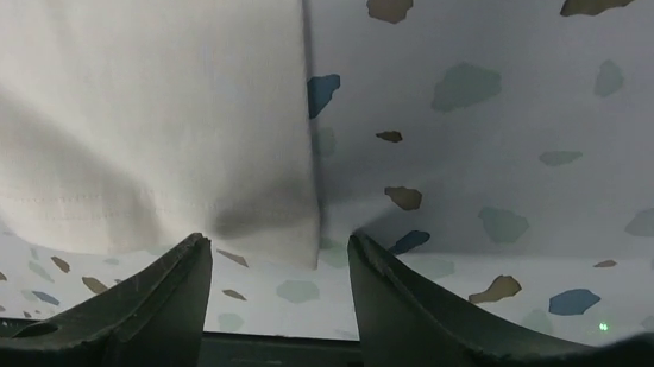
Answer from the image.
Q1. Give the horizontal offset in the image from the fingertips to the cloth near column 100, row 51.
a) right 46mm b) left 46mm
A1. b) left 46mm

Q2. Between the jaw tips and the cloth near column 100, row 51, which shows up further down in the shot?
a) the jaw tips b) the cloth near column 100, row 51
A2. a) the jaw tips

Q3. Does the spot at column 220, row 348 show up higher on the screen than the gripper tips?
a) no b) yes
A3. a) no

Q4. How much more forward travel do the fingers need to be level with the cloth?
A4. 23mm

